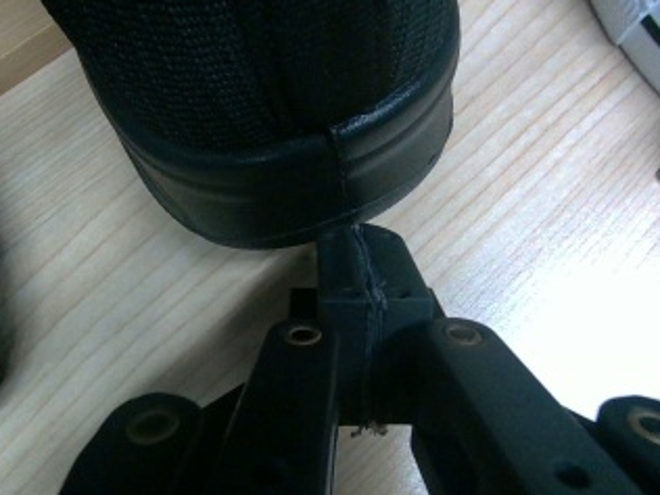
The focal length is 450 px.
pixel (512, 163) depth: 12.6 cm
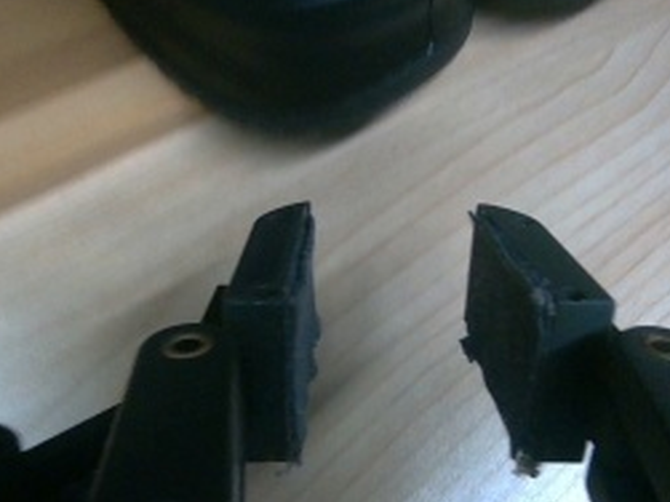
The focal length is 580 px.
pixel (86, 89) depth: 15.7 cm
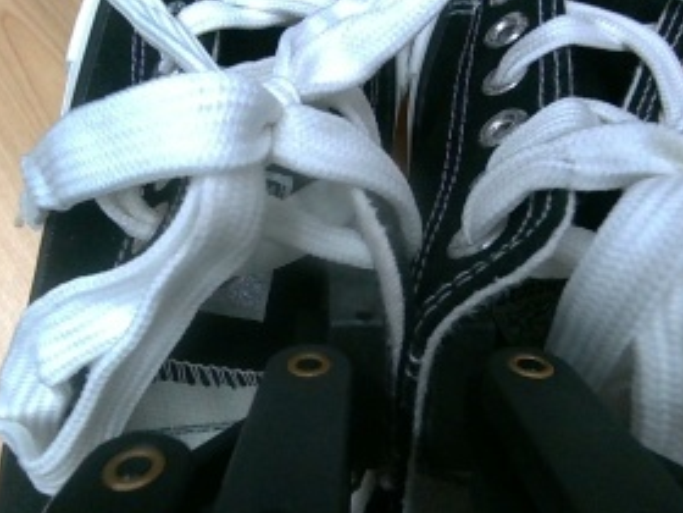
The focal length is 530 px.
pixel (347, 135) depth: 8.4 cm
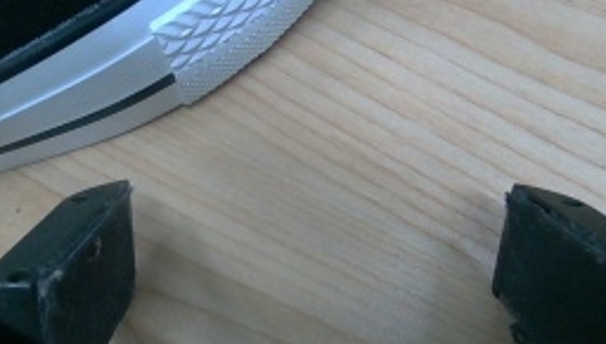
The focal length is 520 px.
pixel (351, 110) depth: 12.8 cm
